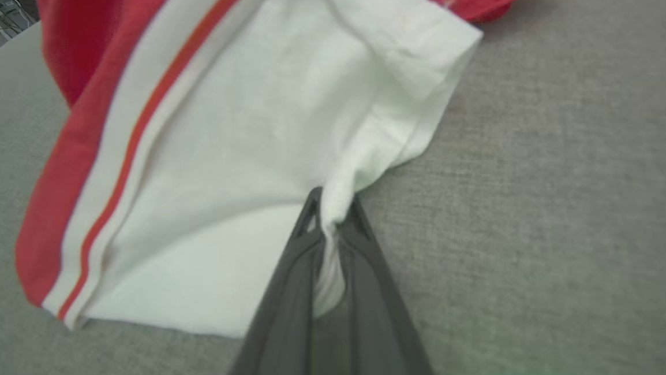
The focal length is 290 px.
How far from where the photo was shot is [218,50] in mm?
84

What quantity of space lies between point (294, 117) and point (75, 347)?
107mm

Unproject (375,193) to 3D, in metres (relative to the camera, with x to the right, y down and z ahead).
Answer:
(0.014, 0.002, 0.093)

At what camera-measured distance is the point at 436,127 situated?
0.095 metres

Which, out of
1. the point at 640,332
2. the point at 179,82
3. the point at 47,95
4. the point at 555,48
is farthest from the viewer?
the point at 47,95

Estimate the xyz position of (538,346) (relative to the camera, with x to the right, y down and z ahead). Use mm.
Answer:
(47, 37, 64)

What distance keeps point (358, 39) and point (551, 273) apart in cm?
8.3

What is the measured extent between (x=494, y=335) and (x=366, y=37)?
0.087m

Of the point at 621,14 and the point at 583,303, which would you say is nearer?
the point at 583,303

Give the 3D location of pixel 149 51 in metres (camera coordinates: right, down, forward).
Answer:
(-0.054, -0.040, 0.081)

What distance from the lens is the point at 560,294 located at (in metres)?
0.067

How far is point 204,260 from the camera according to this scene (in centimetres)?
9.2

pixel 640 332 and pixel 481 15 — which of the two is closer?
pixel 640 332

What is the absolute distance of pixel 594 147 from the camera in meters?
0.083

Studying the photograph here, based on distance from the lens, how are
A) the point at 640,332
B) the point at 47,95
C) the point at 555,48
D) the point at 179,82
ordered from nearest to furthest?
the point at 640,332, the point at 179,82, the point at 555,48, the point at 47,95

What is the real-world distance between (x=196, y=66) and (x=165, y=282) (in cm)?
7.0

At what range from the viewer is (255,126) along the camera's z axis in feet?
0.295

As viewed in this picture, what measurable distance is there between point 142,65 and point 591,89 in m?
0.147

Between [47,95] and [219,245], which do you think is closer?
[219,245]

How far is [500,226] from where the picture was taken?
78 mm

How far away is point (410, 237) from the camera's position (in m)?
0.082

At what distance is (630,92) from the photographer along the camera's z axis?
0.294 feet
